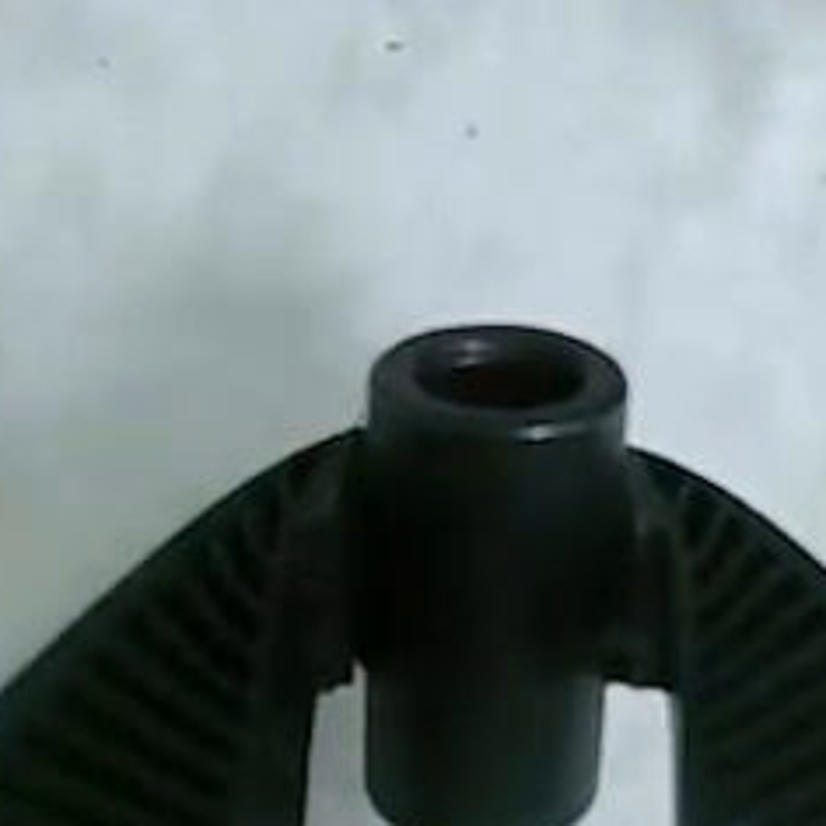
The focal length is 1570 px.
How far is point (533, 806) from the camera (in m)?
0.122
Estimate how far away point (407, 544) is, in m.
0.114
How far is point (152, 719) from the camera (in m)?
0.096
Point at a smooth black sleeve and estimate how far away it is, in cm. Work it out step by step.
Pixel: (498, 677)
Endpoints: (351, 589), (673, 589)
Apparent size = 673 - 351 = 322 px
Physical size ≈ 2.5 cm
Depth = focal length · physical size / apparent size = 1570 · 2.5 / 322 = 12.2 cm
